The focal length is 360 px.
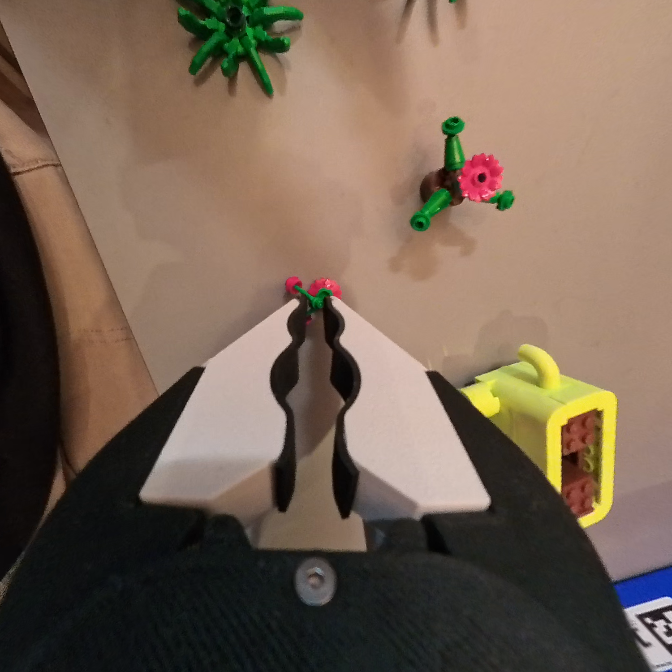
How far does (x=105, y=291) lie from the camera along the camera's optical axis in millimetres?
182

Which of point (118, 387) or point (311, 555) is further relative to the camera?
point (118, 387)

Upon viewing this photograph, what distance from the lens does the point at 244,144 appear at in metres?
0.143

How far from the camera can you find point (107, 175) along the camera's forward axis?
0.458 ft

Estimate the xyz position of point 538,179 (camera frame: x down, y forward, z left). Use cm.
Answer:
(-6.9, 16.2, -8.8)

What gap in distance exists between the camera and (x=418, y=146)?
0.152m

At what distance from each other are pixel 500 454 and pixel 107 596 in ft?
0.229

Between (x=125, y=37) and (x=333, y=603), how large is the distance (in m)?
0.183

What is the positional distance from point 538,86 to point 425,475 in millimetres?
166

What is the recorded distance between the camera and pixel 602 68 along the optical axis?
153mm

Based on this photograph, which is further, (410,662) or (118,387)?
(118,387)

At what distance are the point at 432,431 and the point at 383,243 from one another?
10.3 centimetres

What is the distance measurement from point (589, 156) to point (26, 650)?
0.224 meters

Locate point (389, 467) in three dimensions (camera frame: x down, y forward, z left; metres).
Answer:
(0.025, 0.071, -0.010)

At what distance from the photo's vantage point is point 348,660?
44 mm

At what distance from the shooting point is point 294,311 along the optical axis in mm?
119

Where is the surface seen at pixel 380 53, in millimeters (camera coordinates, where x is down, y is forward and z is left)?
(-111, 141, -17)

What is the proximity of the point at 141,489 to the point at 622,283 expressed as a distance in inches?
8.51

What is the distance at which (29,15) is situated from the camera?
122 mm

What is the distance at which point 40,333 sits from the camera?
163 millimetres
